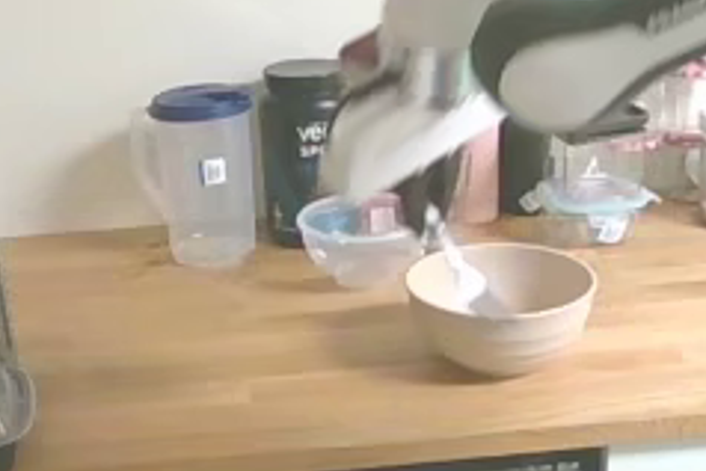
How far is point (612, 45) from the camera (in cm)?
66.5
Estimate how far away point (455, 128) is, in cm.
88.7
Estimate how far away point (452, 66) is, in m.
0.80
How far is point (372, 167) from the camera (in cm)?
84.6
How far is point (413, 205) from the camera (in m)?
0.94
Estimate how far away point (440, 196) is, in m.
0.95
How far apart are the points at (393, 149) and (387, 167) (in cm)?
1.4
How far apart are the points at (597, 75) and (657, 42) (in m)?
0.04
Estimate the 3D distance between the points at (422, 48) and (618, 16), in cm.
16.5
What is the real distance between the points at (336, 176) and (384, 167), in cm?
3.7
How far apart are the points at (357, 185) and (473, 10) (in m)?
0.15
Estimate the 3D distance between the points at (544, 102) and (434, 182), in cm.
24.3
